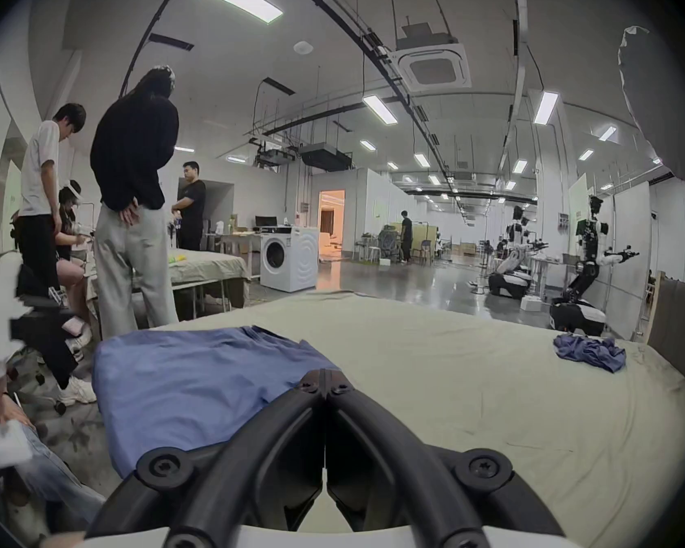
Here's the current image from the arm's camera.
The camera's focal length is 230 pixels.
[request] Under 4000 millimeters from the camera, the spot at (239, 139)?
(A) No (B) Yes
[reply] A
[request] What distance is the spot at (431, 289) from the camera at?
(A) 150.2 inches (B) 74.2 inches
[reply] A
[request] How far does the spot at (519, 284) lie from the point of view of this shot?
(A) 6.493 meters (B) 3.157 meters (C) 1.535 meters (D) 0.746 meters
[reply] B
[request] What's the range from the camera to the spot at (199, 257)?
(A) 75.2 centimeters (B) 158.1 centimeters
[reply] B
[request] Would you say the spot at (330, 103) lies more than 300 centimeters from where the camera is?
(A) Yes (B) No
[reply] A
